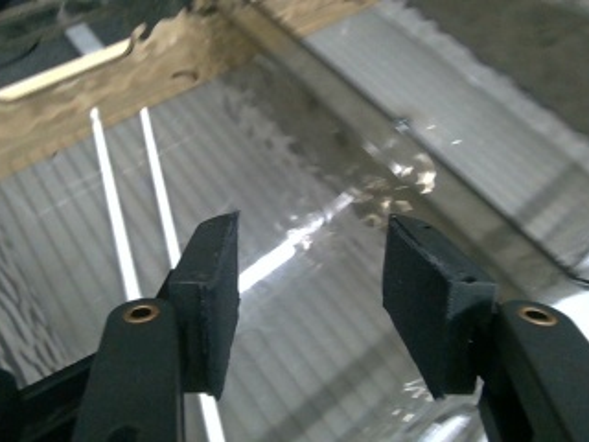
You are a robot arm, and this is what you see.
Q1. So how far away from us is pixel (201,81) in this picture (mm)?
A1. 281 millimeters

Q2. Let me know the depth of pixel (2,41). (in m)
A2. 0.202 meters

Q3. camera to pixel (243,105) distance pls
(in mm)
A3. 274 millimeters

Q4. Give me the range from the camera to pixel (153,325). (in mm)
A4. 64 millimeters

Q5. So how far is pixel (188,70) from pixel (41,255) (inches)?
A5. 6.1 inches

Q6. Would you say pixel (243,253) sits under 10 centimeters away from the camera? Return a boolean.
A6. false

